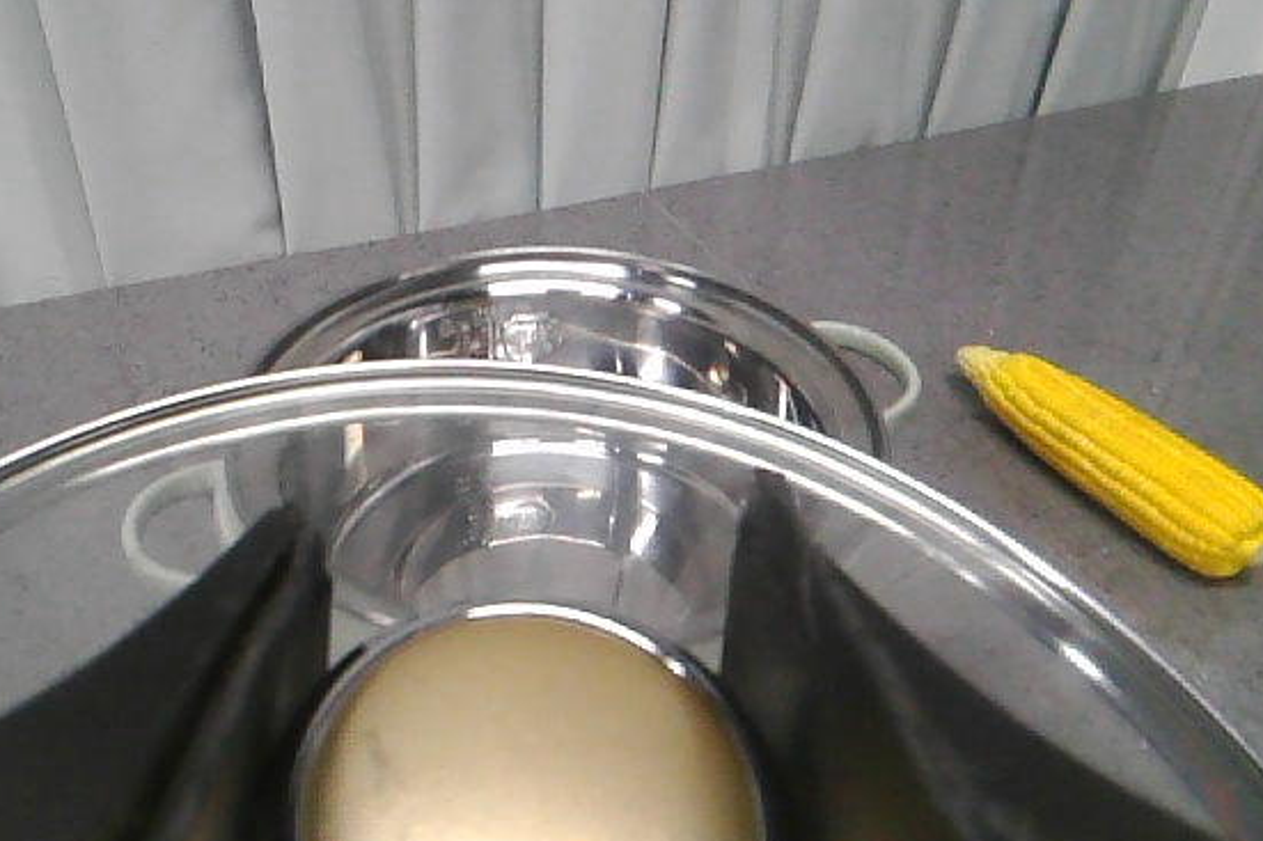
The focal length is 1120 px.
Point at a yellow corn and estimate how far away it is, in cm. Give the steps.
Position in the image: (1163, 484)
Opposite edges: (1088, 490), (1141, 413)
Span in the image = sqrt((1141 - 1088)^2 + (490 - 413)^2) = 93 px
Physical span ≈ 4.6 cm
Distance from the camera = focal length * physical span / span in the image = 1120 * 4.6 / 93 = 55.4 cm
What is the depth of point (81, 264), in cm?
71.4
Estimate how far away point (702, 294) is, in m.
0.480
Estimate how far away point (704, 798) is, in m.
0.093
